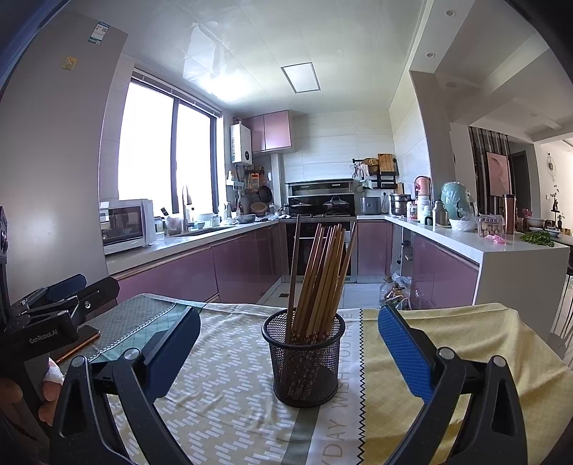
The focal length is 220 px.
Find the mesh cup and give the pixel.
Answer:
[304,361]

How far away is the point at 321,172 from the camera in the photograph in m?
2.936

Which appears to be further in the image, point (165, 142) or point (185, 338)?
point (165, 142)

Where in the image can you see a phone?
(81, 343)

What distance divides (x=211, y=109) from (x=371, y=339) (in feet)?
9.048

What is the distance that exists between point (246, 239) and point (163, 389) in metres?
1.797

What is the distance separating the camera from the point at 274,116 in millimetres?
2671

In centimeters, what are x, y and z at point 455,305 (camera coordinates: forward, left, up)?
(63.9, -64.3, -22.1)

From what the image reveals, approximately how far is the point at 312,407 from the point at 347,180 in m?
2.889

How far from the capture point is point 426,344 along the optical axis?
0.236ft

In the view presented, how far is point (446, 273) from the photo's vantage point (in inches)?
29.81

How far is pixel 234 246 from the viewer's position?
1.624 m

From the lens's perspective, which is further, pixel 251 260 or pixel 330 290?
pixel 251 260

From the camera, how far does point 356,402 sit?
20.3cm

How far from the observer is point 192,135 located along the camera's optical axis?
206.5cm

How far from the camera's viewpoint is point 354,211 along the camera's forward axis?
2.675 meters

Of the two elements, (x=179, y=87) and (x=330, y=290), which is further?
(x=179, y=87)

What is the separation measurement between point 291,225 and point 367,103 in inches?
77.85

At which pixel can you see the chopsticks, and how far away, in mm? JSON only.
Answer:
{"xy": [319, 279], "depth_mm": 276}

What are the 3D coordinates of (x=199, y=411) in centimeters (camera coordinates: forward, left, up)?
(19.5, 10.6, -19.8)
